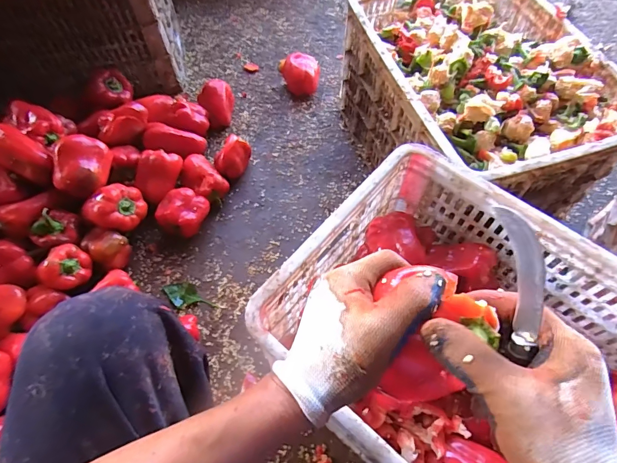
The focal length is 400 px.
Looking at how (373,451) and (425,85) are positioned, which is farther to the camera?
(425,85)

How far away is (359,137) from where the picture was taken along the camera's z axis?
3.031ft

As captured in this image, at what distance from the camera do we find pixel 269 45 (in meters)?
1.132

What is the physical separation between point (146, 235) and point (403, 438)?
23.81 inches

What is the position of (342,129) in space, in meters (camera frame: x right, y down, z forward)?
(0.081, -0.245, 0.953)

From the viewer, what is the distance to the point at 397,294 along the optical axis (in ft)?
0.884

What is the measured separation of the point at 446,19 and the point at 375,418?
2.304 ft

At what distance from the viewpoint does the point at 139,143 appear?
0.882 metres

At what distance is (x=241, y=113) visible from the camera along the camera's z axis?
98.6 centimetres

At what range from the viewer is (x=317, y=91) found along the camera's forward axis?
102.8 cm

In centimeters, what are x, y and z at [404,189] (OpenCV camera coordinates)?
(15.3, -6.8, 63.3)

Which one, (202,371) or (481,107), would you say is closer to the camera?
(202,371)

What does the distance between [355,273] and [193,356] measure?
0.154 metres

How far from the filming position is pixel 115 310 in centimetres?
30.6

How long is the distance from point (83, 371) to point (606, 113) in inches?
29.69

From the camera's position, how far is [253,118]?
0.982 meters

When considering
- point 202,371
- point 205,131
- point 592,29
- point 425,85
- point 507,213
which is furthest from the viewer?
point 592,29

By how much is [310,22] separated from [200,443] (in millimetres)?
1209

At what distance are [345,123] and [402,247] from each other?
0.483 metres

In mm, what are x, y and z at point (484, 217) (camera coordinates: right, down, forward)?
(247, -20, 556)

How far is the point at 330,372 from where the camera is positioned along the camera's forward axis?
26.5 centimetres

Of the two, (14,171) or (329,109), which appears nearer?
(14,171)

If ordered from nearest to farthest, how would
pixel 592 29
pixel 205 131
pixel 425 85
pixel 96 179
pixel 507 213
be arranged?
pixel 507 213
pixel 425 85
pixel 96 179
pixel 205 131
pixel 592 29
